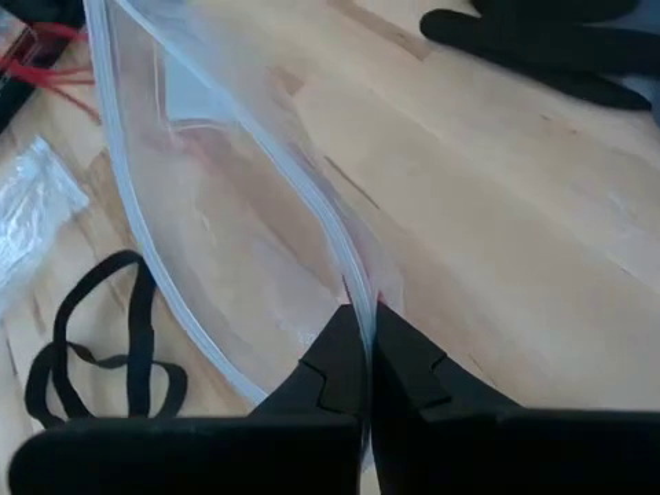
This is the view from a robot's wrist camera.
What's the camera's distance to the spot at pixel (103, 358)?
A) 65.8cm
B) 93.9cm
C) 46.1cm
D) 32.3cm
D) 32.3cm
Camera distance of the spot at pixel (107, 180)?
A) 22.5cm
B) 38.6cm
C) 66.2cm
B) 38.6cm
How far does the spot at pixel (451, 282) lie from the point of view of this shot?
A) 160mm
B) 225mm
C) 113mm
B) 225mm
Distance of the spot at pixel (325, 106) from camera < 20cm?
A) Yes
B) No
B) No
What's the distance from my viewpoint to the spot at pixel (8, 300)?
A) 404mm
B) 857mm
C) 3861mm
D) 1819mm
A) 404mm
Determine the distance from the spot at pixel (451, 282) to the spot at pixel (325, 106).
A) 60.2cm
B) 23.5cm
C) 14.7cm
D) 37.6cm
C) 14.7cm
